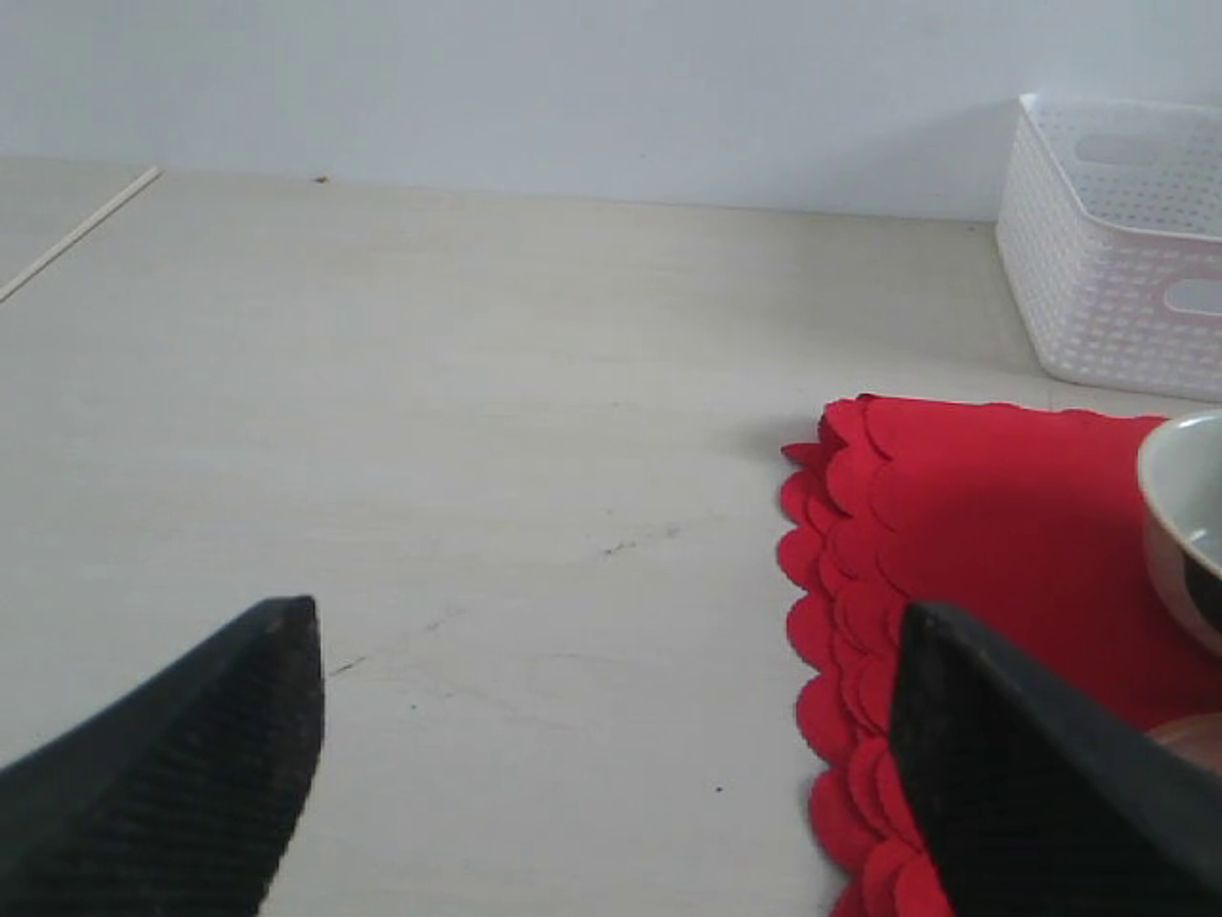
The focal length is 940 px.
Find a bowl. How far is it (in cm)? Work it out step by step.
Location: (1180, 453)
Edge pixels: (1179, 417), (1179, 623)
Size in pixels = 623 - 417 = 206 px
Real size ~ 7.2 cm
Depth = focal length * real size / size in pixels = 940 * 7.2 / 206 = 32.9 cm
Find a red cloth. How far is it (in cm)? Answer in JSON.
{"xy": [999, 511], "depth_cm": 35.0}
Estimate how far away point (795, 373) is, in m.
0.453
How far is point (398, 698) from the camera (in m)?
0.290
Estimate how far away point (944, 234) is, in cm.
59.5
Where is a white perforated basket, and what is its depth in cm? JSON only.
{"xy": [1110, 228], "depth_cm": 40.0}
